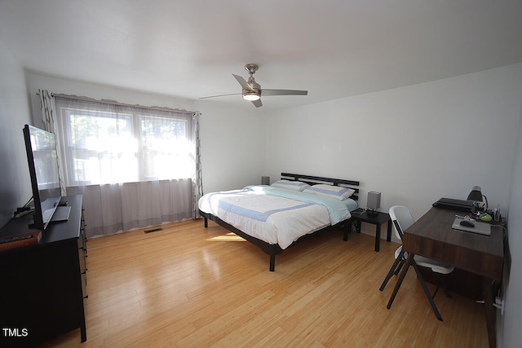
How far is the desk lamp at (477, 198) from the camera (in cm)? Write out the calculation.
Opposite edges: (468, 194), (488, 207)
Physical size ≈ 24.9 cm
Size in the image = √((488 - 468)² + (207 - 194)²) = 24 px
Focal length ≈ 200 px
Distance = focal length × physical size / size in the image = 200 × 24.9 / 24 = 207.5 cm
